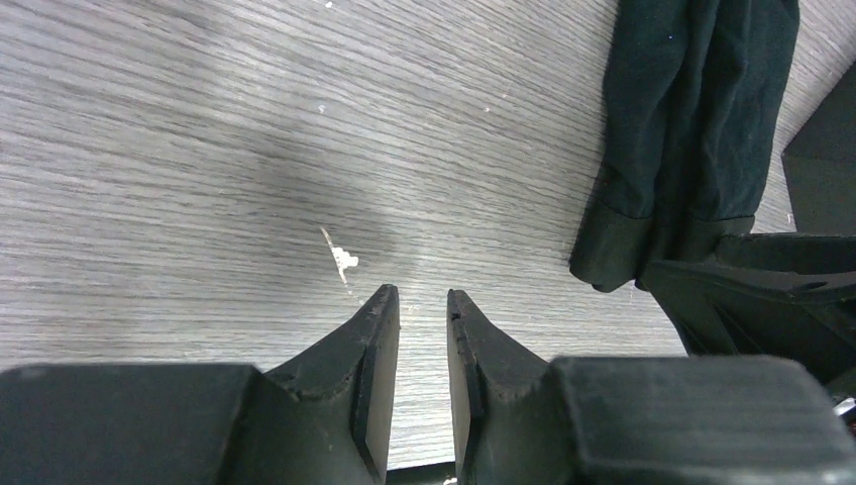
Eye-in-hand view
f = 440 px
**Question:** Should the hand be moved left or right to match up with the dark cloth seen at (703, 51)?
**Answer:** right

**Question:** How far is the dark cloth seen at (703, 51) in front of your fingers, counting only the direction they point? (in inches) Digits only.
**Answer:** 3.7

